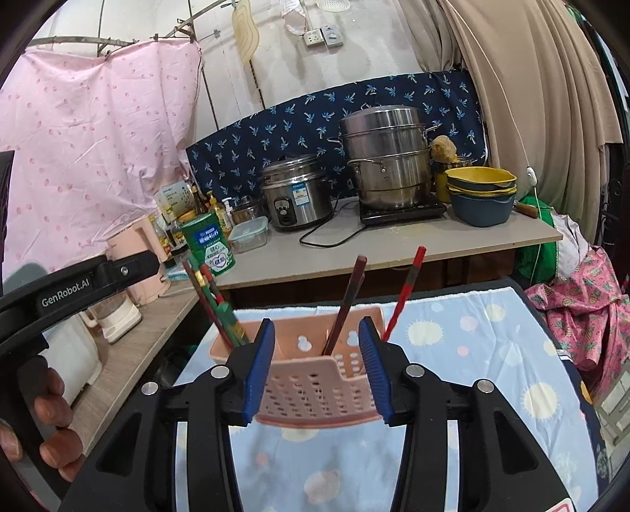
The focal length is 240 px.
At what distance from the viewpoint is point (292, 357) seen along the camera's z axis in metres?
0.285

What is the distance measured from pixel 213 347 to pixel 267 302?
1.539ft

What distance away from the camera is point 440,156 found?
28.42 inches

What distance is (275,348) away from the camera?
0.273 meters

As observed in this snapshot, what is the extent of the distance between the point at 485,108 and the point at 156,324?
4.434 feet

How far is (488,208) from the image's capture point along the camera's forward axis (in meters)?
0.543

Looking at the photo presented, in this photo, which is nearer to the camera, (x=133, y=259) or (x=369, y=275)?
(x=133, y=259)

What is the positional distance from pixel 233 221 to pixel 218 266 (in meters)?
0.415

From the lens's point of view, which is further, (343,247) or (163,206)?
(163,206)

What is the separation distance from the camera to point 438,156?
72.5 cm

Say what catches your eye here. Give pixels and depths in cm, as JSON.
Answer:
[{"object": "brown chopstick", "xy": [349, 295], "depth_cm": 18.3}, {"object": "red chopstick", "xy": [407, 284], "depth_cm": 23.3}]

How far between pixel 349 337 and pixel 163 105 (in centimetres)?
125.5

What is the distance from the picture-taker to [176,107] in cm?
88.9

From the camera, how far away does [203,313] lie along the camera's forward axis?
0.713m

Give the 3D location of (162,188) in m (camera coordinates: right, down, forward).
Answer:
(-0.735, -0.361, 0.954)

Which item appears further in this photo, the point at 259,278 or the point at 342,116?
the point at 342,116

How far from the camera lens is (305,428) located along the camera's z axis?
10.61 inches

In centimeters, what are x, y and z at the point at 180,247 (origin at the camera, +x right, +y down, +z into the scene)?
(-53.2, -6.9, 85.0)
